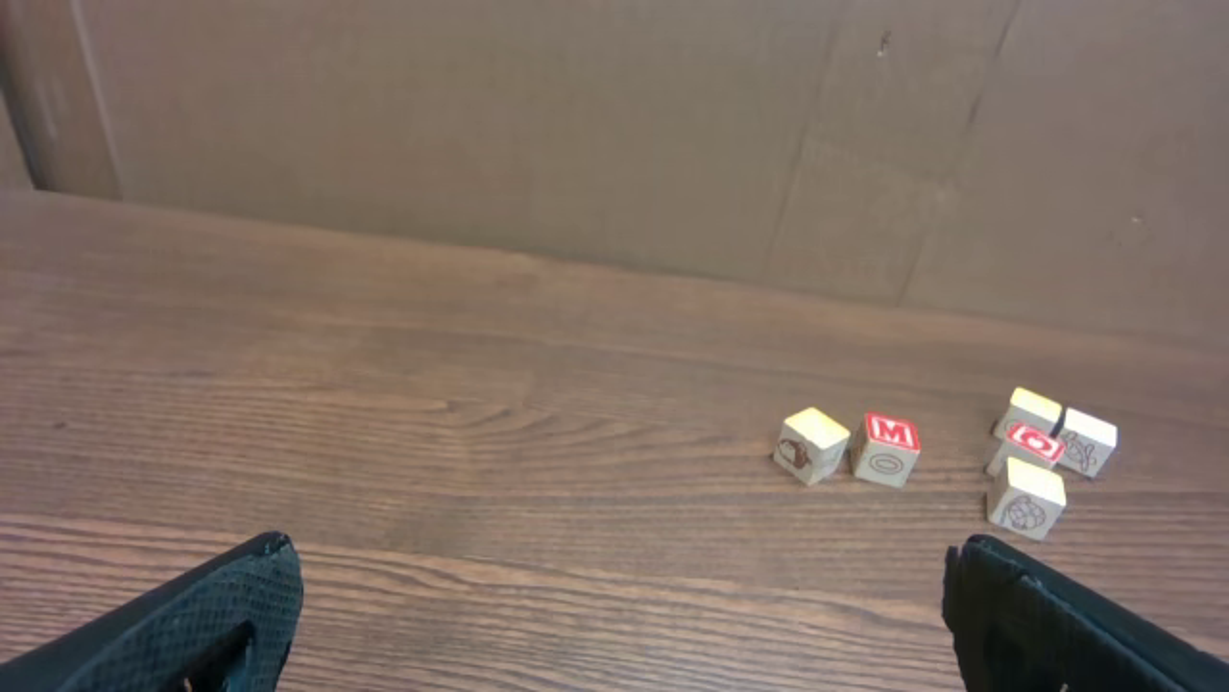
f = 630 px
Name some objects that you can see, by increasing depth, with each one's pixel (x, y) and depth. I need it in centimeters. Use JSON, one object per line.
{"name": "wooden letter block", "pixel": [1028, 500], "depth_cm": 35.1}
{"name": "wooden letter block", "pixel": [811, 444], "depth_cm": 36.3}
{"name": "wooden letter block", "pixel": [886, 450], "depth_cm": 37.3}
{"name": "wooden letter block", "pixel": [1024, 443], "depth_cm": 39.0}
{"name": "wooden letter block", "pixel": [1089, 441], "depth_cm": 41.2}
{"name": "wooden letter block", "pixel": [1026, 406], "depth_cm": 43.1}

